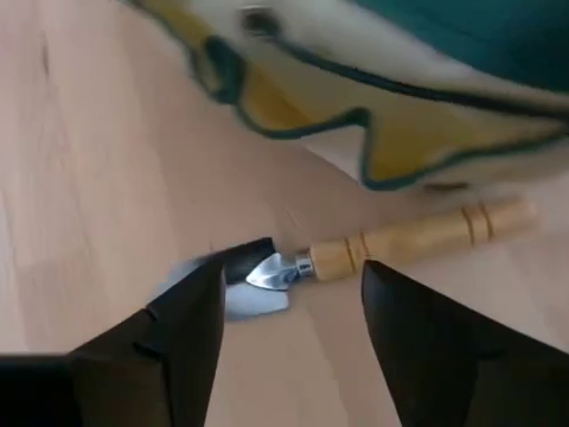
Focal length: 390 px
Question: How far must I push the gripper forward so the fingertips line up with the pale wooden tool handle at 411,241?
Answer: Around 64 millimetres forward.

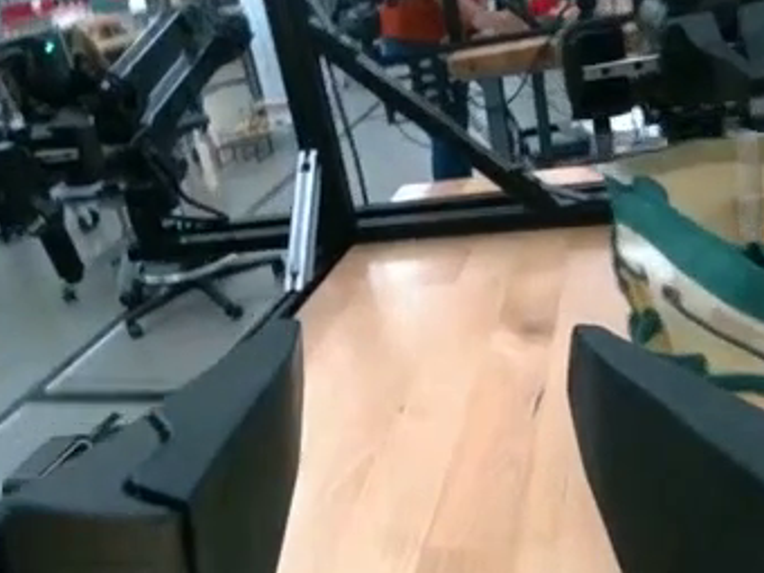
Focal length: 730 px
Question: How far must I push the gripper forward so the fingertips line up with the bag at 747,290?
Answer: Around 145 millimetres forward.

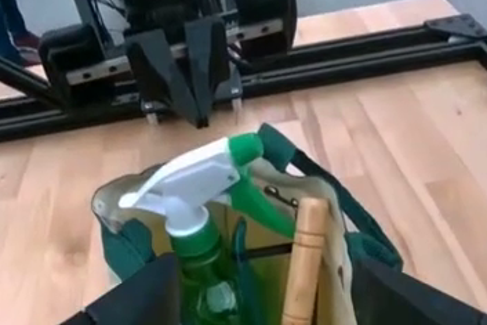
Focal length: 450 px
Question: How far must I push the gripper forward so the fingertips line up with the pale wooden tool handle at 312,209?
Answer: Around 135 millimetres forward.

